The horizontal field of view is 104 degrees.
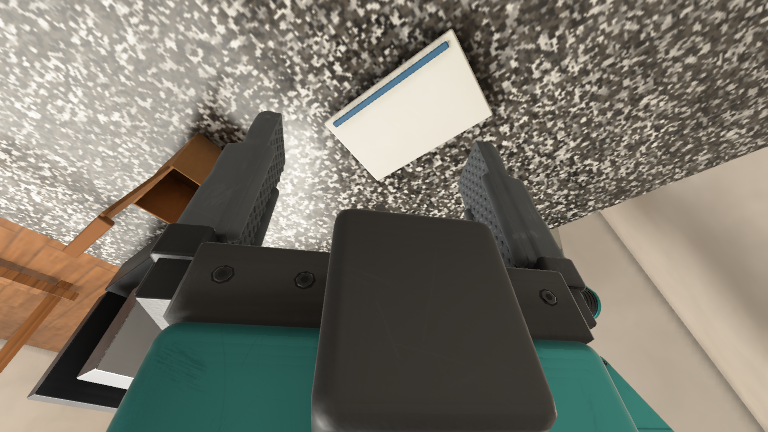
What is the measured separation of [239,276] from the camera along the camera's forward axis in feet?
0.22

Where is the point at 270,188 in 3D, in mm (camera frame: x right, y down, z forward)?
(-49, -12, 130)

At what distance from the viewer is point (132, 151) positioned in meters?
0.33

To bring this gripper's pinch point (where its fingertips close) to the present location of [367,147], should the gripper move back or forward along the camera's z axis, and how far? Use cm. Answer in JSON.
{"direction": "forward", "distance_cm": 15.9}

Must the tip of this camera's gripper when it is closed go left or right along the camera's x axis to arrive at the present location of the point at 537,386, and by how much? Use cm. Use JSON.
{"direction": "right", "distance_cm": 2.3}

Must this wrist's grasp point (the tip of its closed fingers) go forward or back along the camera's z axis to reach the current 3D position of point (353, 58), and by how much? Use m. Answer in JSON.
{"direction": "forward", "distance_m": 0.113}

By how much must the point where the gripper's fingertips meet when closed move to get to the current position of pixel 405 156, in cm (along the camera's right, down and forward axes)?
(2.6, -3.1, 16.8)

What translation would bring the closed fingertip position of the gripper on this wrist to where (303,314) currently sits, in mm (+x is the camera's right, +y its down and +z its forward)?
(-14, 54, -92)

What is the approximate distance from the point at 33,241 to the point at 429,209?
2.57 m

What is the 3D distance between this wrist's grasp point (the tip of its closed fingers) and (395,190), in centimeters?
22.5

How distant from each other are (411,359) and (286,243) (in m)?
0.44

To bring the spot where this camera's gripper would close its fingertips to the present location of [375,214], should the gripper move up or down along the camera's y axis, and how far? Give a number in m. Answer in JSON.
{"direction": "down", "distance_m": 0.033}

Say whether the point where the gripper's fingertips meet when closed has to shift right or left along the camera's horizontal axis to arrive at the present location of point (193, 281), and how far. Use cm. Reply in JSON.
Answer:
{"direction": "left", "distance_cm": 3.8}

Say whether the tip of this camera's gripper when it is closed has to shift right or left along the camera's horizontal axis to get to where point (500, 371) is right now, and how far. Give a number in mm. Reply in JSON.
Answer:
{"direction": "right", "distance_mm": 18}

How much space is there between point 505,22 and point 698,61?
0.19m

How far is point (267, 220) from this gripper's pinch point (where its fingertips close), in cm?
6.6

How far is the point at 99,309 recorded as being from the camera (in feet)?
1.33

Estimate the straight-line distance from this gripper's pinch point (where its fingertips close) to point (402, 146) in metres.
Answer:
0.17

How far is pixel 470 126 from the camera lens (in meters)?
0.30

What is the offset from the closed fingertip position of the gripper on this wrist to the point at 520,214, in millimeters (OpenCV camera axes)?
(55, 33, -41)
